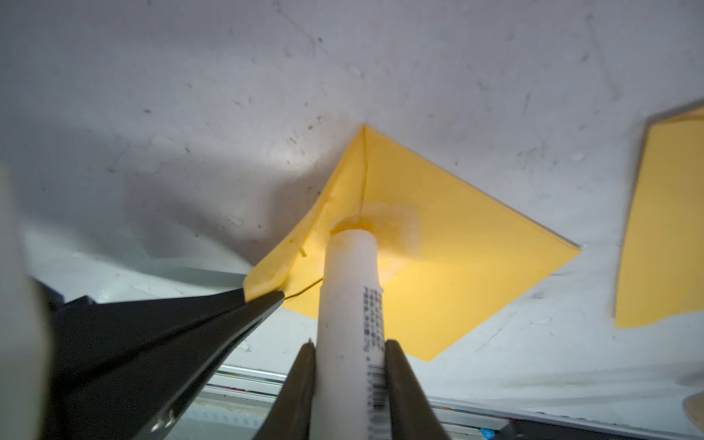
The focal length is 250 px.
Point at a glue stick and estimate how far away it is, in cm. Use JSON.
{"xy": [350, 398], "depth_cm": 7.0}
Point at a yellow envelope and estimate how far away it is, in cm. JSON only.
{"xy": [465, 254], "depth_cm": 11.7}
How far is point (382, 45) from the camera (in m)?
0.07
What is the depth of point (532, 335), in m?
0.15
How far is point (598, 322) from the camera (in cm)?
13.6
